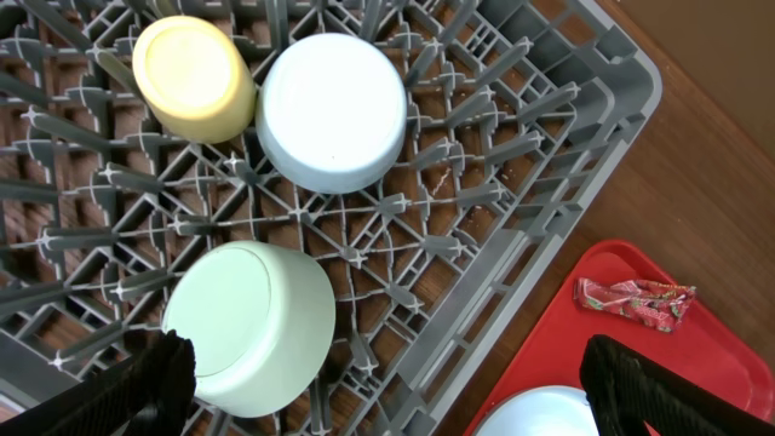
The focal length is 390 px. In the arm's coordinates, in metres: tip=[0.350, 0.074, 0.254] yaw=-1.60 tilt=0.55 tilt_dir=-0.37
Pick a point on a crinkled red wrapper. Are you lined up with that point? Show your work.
Crinkled red wrapper: pixel (644, 300)
Where the gripper would land: (332, 280)
Offset right in the picture ≈ 0.326 m
Offset up in the picture ≈ -0.031 m
Picture right, in the arm's axes = (cos(yaw), sin(yaw)) = (cos(-1.60), sin(-1.60)) = (-0.029, -1.000)
Picture up, in the arm's axes = (-sin(yaw), cos(yaw)) = (1.000, -0.029)
Move = offset right × picture right + offset up × picture up = 0.326 × (-0.029, -1.000) + (-0.031) × (1.000, -0.029) = (-0.040, -0.325) m
Target = tip + move = (0.350, 0.074) + (-0.040, -0.325) = (0.310, -0.251) m
Length of the move = √((-0.040)² + (-0.325)²) = 0.327 m
Lined up (within 0.02 m)? 0.327 ≥ 0.02, so no
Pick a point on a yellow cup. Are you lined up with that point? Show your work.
Yellow cup: pixel (191, 74)
Where the gripper would land: (332, 280)
Offset right in the picture ≈ -0.085 m
Offset up in the picture ≈ 0.121 m
Picture right, in the arm's axes = (cos(yaw), sin(yaw)) = (cos(-1.60), sin(-1.60)) = (-0.029, -1.000)
Picture up, in the arm's axes = (-sin(yaw), cos(yaw)) = (1.000, -0.029)
Move = offset right × picture right + offset up × picture up = -0.085 × (-0.029, -1.000) + 0.121 × (1.000, -0.029) = (0.123, 0.081) m
Target = tip + move = (0.350, 0.074) + (0.123, 0.081) = (0.473, 0.155) m
Length of the move = √(0.123² + 0.081²) = 0.147 m
Lined up (within 0.02 m)? 0.147 ≥ 0.02, so no
